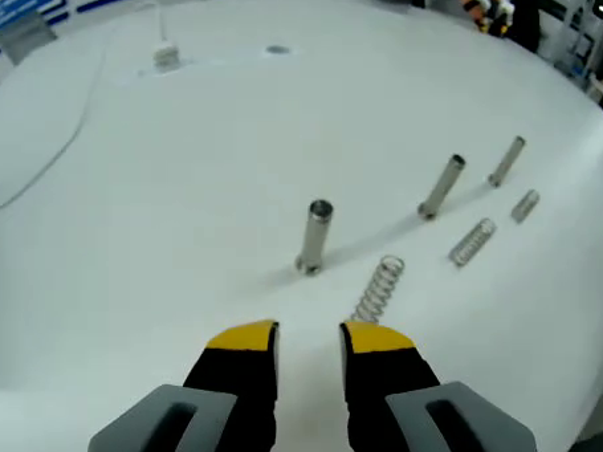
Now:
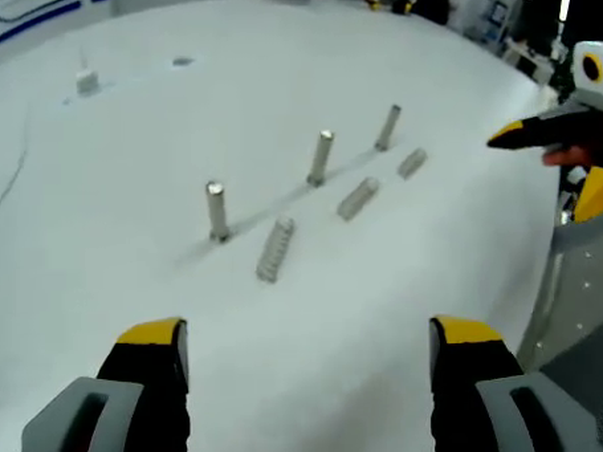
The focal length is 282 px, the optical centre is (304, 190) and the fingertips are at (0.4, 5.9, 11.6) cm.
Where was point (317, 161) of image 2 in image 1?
[438, 190]
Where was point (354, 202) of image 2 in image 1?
[470, 246]
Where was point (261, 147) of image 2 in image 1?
[367, 163]
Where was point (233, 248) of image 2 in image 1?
[326, 282]
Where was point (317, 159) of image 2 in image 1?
[438, 188]
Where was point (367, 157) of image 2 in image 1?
[481, 191]
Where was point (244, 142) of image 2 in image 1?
[347, 153]
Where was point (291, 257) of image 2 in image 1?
[395, 302]
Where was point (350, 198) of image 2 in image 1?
[466, 240]
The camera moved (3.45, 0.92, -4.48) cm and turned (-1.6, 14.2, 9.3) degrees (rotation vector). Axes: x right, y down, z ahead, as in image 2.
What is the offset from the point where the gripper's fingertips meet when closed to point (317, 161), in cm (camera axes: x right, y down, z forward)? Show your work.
Match in image 1: (438, 190)
Lens distortion: too large to triangulate
Depth by eye ≈ 24.8 cm
Right of the camera = (x - centre x) · depth / focal length = (317 - 304) · 24.8 / 282 = 1.1 cm
Down from the camera = (y - centre y) · depth / focal length = (161 - 190) · 24.8 / 282 = -2.6 cm
Offset = (right, down, depth) - fingertips = (1.1, -2.6, 24.8) - (0.4, 5.9, 11.6) = (0.7, -8.5, 13.2) cm
Would the fingertips close on that exact spot? no
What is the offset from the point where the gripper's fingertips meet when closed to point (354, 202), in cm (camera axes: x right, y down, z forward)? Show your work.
Match in image 1: (470, 246)
Lens distortion: too large to triangulate
Depth by eye ≈ 25.2 cm
Right of the camera ≈ 4.6 cm
Down from the camera ≈ 1.0 cm
Offset = (right, down, depth) - fingertips = (4.6, 1.0, 25.2) - (0.4, 5.9, 11.6) = (4.2, -4.9, 13.6) cm
Would the fingertips close on that exact spot? no
